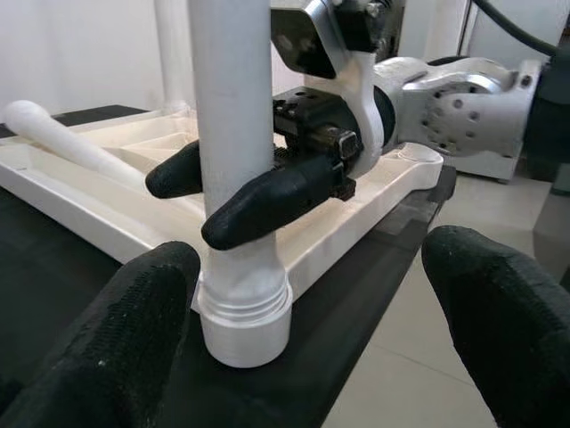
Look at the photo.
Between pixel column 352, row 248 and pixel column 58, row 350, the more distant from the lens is pixel column 352, row 248.
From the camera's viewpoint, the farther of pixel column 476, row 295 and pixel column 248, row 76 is pixel column 248, row 76.
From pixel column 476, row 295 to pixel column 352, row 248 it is 27 cm.
